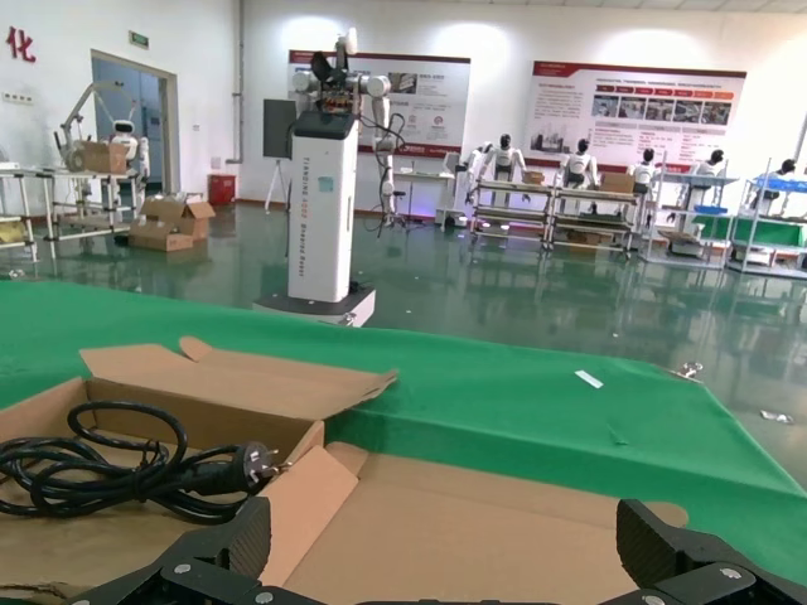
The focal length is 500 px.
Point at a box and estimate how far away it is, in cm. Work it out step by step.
Position in the image: (614, 182)
Opposite edges: (602, 181), (633, 183)
Size in the image = sqrt((633 - 602)^2 + (183 - 181)^2) = 31 px
Physical size ≈ 34.8 cm
Distance from the camera = focal length * physical size / size in the image = 500 * 34.8 / 31 = 561.3 cm
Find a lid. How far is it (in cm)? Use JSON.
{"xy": [272, 385], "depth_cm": 58.1}
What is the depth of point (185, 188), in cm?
600.9
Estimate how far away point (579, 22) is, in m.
5.819
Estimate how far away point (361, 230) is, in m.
5.864
